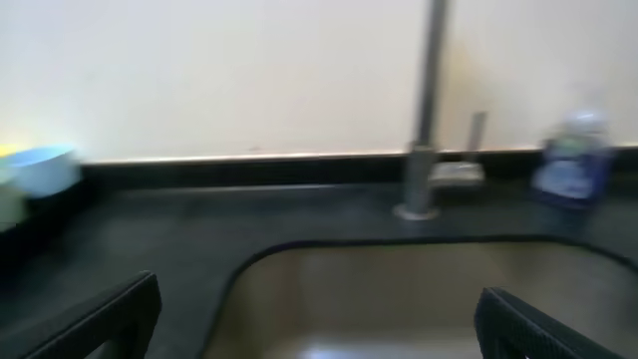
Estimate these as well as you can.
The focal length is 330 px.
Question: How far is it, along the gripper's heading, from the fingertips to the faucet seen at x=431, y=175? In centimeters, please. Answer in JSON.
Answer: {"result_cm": 28.1}

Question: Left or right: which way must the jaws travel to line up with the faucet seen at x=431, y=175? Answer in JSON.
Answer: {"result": "right"}

